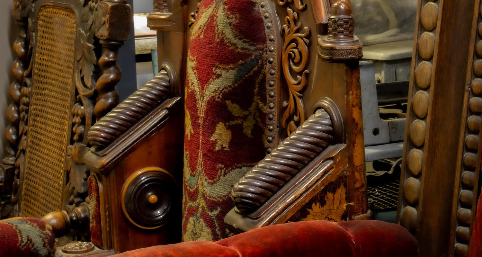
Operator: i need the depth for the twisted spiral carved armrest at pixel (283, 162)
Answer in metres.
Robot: 1.72
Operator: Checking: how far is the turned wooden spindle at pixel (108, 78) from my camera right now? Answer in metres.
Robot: 2.34
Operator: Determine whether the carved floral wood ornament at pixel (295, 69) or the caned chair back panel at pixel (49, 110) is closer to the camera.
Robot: carved floral wood ornament
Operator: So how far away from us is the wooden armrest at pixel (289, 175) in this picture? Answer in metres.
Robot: 1.72
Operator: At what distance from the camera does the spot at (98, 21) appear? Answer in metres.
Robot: 2.33
